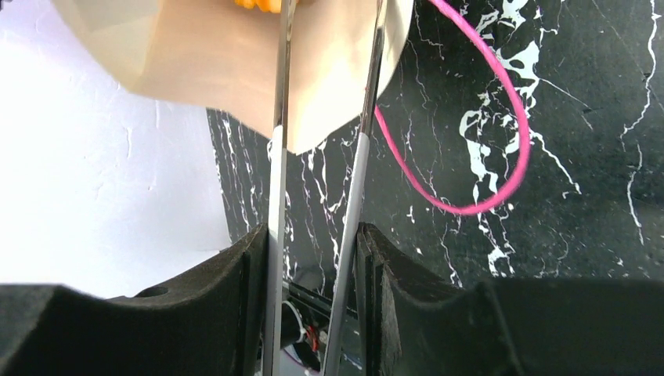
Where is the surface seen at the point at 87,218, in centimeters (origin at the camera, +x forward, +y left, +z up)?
(61.2, 44.6, -4.9)

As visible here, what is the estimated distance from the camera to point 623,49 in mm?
174

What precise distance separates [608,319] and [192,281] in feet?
0.270

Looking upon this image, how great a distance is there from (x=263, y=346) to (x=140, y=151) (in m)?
0.645

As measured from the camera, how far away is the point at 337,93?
0.646ft

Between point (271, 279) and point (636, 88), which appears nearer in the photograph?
point (271, 279)

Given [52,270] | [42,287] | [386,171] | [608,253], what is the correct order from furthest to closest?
[52,270] → [386,171] → [608,253] → [42,287]

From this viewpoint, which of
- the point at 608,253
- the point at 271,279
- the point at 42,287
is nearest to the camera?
the point at 42,287

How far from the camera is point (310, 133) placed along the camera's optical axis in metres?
0.216

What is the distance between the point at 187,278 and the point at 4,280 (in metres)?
0.689

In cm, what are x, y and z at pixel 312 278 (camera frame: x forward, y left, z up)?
(47.9, 2.8, -12.3)

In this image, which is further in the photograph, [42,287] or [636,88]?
[636,88]

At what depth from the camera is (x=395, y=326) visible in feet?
0.233

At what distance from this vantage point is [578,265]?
21.0cm

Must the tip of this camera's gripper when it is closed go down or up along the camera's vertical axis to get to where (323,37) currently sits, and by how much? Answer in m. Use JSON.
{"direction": "up", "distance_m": 0.104}

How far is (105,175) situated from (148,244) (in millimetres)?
156

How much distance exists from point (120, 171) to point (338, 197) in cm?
47.8

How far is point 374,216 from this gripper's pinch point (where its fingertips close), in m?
0.207

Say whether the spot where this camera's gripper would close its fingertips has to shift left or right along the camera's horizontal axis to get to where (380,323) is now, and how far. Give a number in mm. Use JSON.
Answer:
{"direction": "right", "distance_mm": 22}

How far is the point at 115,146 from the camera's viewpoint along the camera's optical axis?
2.061 ft

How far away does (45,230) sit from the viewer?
57.7 centimetres

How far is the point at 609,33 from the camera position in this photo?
177 mm

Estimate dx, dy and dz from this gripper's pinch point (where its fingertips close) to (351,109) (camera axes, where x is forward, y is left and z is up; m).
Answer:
(0.043, -0.019, 0.064)

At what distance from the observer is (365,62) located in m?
0.178

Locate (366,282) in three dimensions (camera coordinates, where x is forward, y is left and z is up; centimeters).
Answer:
(12.4, -1.2, -3.3)

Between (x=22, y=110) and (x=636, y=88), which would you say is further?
(x=22, y=110)
